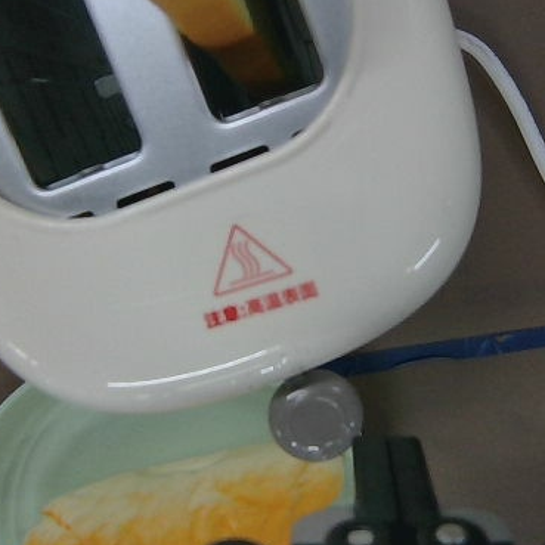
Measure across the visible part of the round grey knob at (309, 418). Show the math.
Real span ≈ 2.3 cm
Edge pixels: (273, 432), (359, 400)
Apparent span = sqrt((359 - 273)^2 + (432 - 400)^2) = 92 px
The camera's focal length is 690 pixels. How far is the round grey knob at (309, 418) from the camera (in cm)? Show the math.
Depth = focal length * real span / apparent span = 690 * 2.3 / 92 = 17.2 cm
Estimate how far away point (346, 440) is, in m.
0.17
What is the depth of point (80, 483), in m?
0.30
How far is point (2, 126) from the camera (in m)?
0.14
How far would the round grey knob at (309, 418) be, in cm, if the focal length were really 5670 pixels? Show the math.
Depth = focal length * real span / apparent span = 5670 * 2.3 / 92 = 141.7 cm
